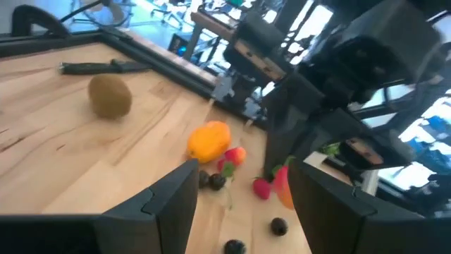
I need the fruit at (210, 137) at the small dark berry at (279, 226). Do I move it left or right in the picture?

right

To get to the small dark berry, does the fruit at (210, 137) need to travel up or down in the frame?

down

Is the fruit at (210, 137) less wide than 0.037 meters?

no

